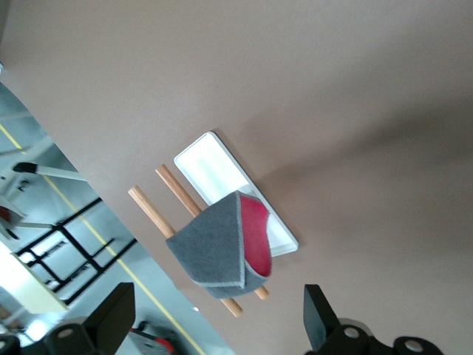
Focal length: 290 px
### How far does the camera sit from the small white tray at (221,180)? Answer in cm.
47.3

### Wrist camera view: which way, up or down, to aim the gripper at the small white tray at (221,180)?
up

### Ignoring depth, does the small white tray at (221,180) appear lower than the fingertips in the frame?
no

